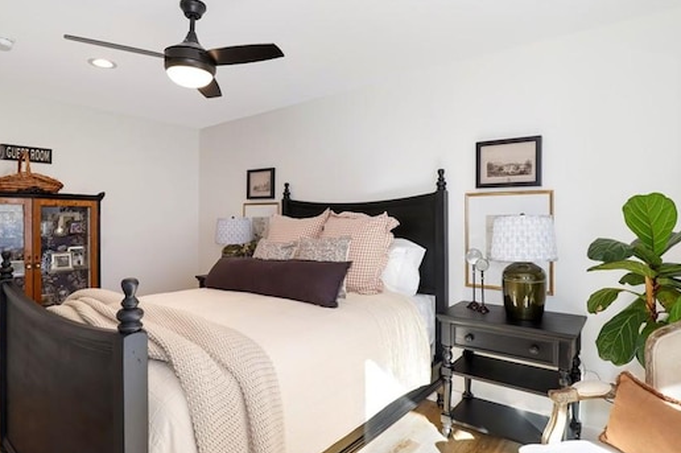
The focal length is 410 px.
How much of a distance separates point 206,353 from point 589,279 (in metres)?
2.19

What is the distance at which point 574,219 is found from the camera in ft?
8.26

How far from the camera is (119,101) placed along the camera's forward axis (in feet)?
11.9

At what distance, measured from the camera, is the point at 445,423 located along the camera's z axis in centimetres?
254

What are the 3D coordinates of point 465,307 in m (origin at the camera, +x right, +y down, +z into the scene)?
(0.80, 0.52, 2.70)

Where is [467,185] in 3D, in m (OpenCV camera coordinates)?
(0.88, -0.29, 2.89)

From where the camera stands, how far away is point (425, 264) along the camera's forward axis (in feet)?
9.81

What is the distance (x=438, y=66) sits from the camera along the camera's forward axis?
3.00m

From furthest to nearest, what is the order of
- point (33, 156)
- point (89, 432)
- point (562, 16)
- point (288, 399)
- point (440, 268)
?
point (33, 156) → point (440, 268) → point (562, 16) → point (288, 399) → point (89, 432)

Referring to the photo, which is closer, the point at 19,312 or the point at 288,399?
the point at 288,399

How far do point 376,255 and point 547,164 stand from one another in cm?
120

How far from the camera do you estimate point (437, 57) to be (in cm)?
283

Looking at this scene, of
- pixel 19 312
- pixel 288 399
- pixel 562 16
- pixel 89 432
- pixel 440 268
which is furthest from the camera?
pixel 440 268

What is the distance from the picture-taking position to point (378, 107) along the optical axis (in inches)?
130

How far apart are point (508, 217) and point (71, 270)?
3444 mm

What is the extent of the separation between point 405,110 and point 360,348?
190cm

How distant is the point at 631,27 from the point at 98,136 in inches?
168

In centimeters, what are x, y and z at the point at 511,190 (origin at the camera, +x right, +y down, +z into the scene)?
(111, -23, 272)

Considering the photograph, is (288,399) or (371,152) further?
(371,152)

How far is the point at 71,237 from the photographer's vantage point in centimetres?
343

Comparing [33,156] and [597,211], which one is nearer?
[597,211]

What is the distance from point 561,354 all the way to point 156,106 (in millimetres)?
3753

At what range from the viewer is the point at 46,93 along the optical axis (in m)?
3.37
